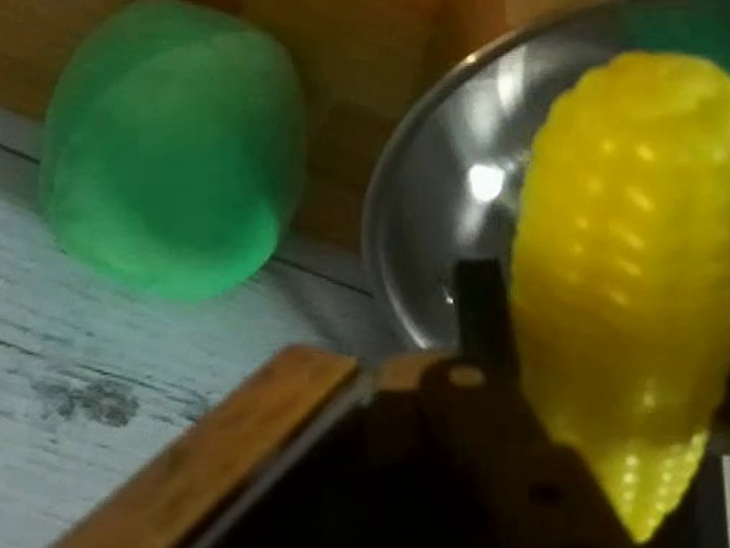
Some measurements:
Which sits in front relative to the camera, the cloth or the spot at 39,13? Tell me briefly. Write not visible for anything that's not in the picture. not visible
How do the spot at 168,92 and the spot at 346,388 compare, which is closer to the camera? Tell me briefly. The spot at 346,388 is nearer the lens.
Where in the image do you see the yellow cob, and how far from the camera (in mm)? Write not visible for anything that's not in the picture. 641,218, 136 mm
Compared with the spot at 300,370, is the spot at 128,251 farther from the camera? Write 1 for yes and 0 for no. 1
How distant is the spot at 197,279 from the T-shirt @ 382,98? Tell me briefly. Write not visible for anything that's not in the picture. not visible
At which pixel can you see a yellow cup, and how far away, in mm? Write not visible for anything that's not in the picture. not visible
